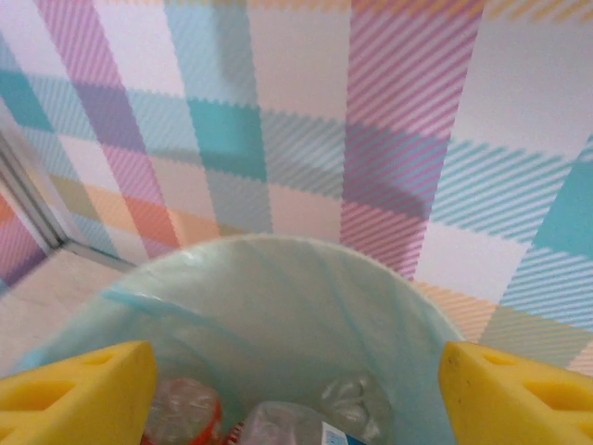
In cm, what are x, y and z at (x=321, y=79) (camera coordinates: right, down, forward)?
(2.5, -12.1, 30.5)

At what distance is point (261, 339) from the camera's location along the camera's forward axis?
29.5cm

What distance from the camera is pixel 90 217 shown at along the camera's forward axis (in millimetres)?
652

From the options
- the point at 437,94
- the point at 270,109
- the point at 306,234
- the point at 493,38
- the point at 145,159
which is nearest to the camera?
the point at 493,38

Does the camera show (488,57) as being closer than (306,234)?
Yes

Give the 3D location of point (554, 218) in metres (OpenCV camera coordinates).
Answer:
(0.214, -0.004, 0.294)

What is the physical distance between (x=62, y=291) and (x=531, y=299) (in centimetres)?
69.5

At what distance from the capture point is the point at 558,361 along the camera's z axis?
0.39 meters

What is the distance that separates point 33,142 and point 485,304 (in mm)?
677

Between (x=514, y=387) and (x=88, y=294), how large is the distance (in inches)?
27.06

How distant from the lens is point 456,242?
0.35m

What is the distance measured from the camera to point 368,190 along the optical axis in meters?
0.36

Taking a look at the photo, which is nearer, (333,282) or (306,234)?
(333,282)

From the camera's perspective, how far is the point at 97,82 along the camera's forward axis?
1.384 feet

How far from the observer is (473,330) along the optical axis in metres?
0.42

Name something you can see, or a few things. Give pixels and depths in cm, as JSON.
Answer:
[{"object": "bin", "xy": [278, 297], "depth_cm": 28.3}]

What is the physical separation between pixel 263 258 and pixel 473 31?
21.1cm

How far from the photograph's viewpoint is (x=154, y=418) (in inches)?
10.70
